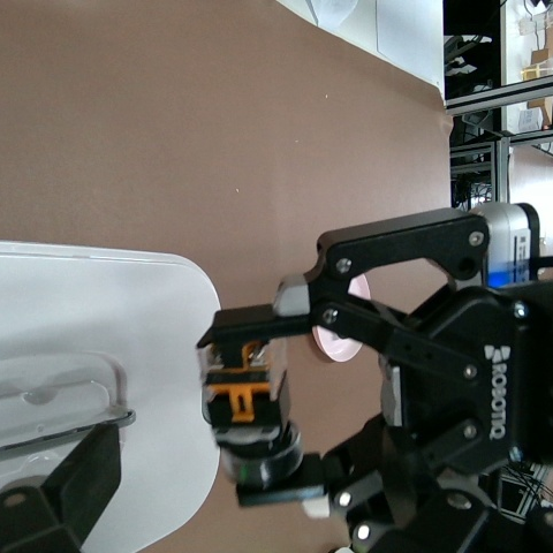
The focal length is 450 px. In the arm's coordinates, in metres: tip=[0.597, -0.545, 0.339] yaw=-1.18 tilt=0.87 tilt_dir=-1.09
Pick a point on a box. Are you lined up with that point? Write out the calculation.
Box: pixel (45, 307)
Going straight down, the gripper lands at: (206, 435)
Offset right in the picture ≈ 0.006 m (as if seen from straight overhead; perspective puts the point's pixel left of the landing spot)
Offset up in the picture ≈ 0.045 m
Picture right, in the arm's axes = (cos(yaw), sin(yaw)) = (cos(-1.18), sin(-1.18)) = (0.381, -0.925)
Picture up, in the arm's axes = (-sin(yaw), cos(yaw)) = (0.925, 0.381)
Move = offset right × picture right + offset up × picture up = 0.006 × (0.381, -0.925) + 0.045 × (0.925, 0.381) = (0.044, 0.012) m
New position = tip + move = (0.597, -0.545) + (0.044, 0.012) = (0.641, -0.533) m
Distance to move = √(0.044² + 0.012²) = 0.046 m
Lined up (within 0.02 m)? 0.046 ≥ 0.02, so no
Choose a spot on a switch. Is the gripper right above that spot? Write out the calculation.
Switch: pixel (245, 407)
Going straight down, the gripper lands at: (206, 435)
Offset right in the picture ≈ 0.008 m
Offset up in the picture ≈ 0.012 m
Picture right, in the arm's axes = (cos(yaw), sin(yaw)) = (cos(-1.18), sin(-1.18)) = (0.381, -0.925)
Picture up, in the arm's axes = (-sin(yaw), cos(yaw)) = (0.925, 0.381)
Move = offset right × picture right + offset up × picture up = 0.008 × (0.381, -0.925) + 0.012 × (0.925, 0.381) = (0.014, -0.003) m
New position = tip + move = (0.597, -0.545) + (0.014, -0.003) = (0.611, -0.548) m
Distance to move = √(0.014² + (-0.003)²) = 0.014 m
Lined up (within 0.02 m)? 0.014 < 0.02, so yes
